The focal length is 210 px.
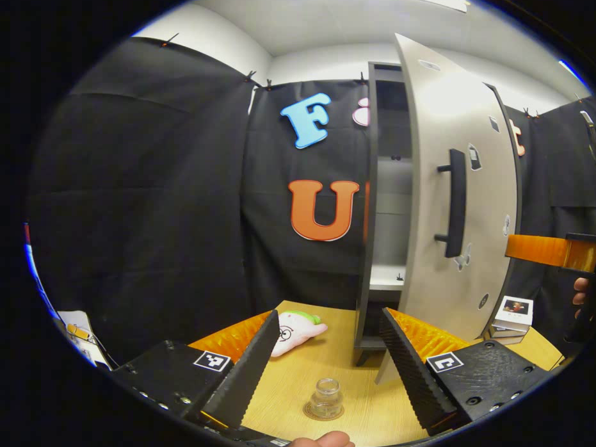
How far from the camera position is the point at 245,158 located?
968 mm

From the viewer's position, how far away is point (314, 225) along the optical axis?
0.852 meters

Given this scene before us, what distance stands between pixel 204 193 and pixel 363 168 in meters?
0.683

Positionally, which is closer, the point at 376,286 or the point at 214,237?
the point at 376,286

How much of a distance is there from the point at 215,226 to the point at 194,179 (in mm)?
247

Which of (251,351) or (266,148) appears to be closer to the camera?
(251,351)

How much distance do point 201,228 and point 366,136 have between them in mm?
838

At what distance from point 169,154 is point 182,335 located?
85.4cm

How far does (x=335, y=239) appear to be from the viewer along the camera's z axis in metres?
0.826

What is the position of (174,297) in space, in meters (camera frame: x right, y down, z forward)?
(-0.531, 0.336, 0.690)

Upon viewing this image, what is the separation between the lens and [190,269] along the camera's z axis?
0.762 m

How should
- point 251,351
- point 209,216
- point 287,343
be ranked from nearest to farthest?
1. point 251,351
2. point 287,343
3. point 209,216

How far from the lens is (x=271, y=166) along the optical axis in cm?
92.6

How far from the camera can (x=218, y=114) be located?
31.55 inches

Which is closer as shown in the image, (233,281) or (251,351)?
(251,351)

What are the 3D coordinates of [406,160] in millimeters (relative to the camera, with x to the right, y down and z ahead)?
(335, -232, 556)

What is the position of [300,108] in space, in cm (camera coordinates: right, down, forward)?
(-1.5, -66.1, 89.5)

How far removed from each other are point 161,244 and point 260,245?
0.465 meters

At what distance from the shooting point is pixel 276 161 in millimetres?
919

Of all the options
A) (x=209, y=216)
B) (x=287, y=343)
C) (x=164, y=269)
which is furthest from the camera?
(x=209, y=216)

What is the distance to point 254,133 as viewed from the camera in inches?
37.60

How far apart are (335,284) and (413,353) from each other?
2.671 ft

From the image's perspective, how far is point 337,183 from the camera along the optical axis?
803 mm
